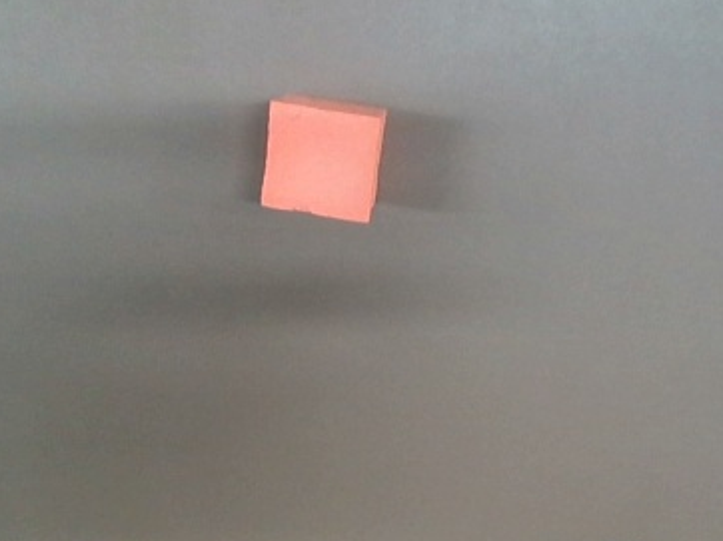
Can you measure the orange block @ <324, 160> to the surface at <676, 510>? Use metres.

~0.348 metres.

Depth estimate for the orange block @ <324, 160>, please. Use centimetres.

~42.8 centimetres.

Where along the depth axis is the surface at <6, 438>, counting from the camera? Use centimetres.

~56.2 centimetres.

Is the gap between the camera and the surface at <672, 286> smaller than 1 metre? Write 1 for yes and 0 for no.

1

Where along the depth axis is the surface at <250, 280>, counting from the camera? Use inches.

~20.2 inches.

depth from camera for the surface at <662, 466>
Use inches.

~20.4 inches.

